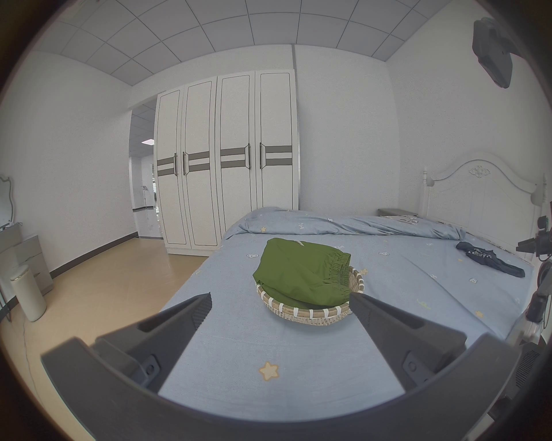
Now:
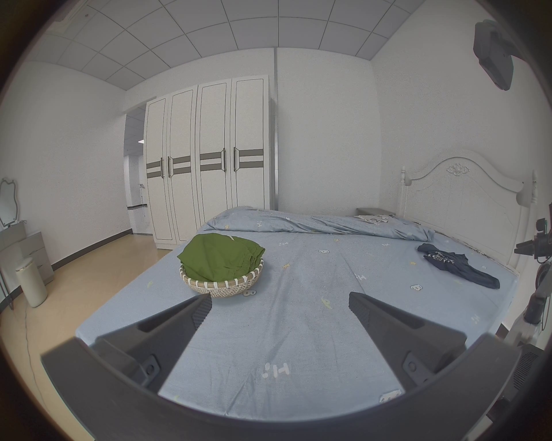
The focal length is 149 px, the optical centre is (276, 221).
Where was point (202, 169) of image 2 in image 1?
[222, 166]
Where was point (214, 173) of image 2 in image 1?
[237, 171]
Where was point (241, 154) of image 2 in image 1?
[267, 150]
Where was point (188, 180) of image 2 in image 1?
[206, 178]
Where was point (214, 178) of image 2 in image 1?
[237, 176]
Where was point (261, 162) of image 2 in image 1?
[290, 159]
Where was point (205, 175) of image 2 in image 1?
[226, 173]
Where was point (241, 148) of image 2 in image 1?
[268, 144]
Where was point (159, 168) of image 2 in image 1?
[173, 165]
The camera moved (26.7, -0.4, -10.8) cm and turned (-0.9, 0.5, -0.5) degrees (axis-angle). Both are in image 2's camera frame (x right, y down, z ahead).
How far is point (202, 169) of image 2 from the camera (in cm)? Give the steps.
In image 1: (222, 166)
Lens distortion: too large to triangulate
Depth by eye ≈ 143.3 cm
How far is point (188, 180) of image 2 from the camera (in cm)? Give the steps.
In image 1: (206, 178)
Lens distortion: too large to triangulate
Depth by eye ≈ 146.4 cm
